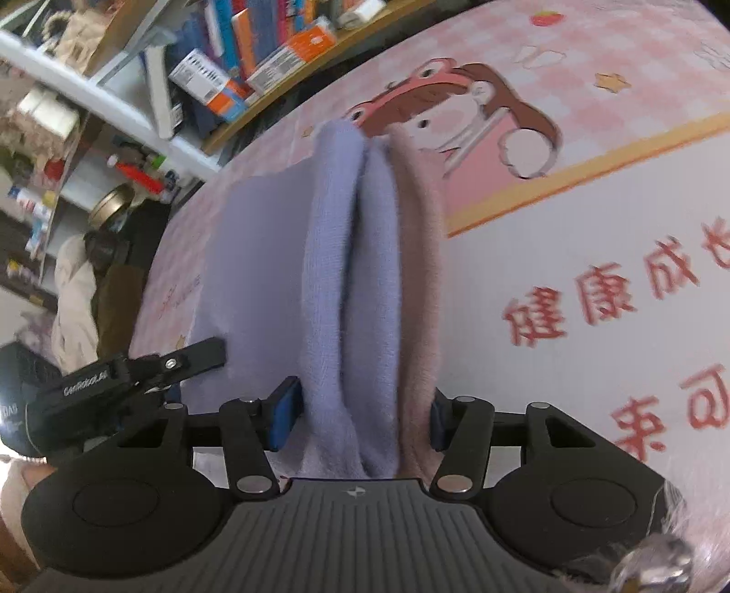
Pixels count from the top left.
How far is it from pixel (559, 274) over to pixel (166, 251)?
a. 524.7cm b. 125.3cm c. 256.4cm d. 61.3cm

d

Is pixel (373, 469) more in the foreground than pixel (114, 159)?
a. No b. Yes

b

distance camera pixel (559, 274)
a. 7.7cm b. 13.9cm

b

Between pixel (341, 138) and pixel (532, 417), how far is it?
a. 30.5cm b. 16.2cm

b

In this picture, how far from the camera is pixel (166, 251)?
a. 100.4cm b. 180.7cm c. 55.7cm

c

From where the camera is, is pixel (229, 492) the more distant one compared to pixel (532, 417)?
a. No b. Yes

a

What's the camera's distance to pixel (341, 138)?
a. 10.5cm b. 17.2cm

b

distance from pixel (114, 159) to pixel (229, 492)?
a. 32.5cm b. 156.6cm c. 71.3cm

c

